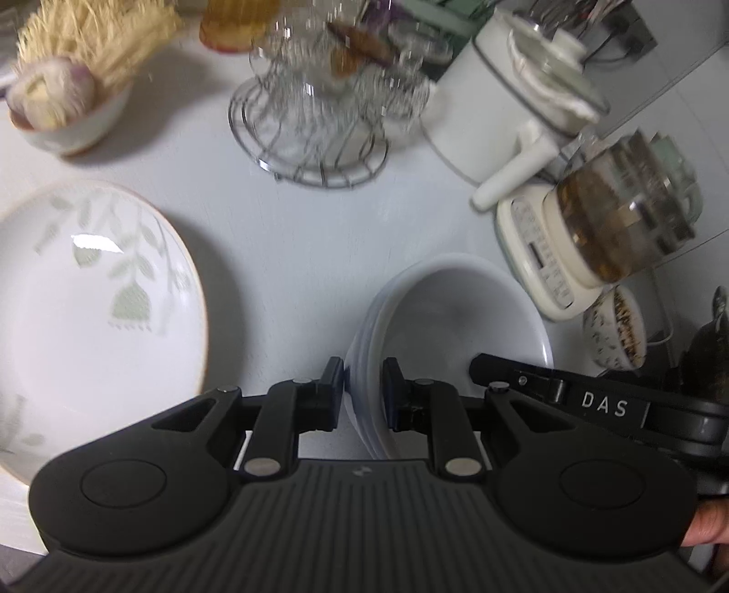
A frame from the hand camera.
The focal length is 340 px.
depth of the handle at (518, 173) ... 30.2 centimeters
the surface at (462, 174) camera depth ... 39.1 centimeters
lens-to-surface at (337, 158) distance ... 29.8 centimeters
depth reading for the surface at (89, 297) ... 16.6 centimeters
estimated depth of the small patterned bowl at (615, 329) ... 33.8 centimeters
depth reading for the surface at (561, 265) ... 36.7 centimeters
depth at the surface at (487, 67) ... 28.3 centimeters
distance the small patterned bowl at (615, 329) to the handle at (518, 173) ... 23.2 centimeters
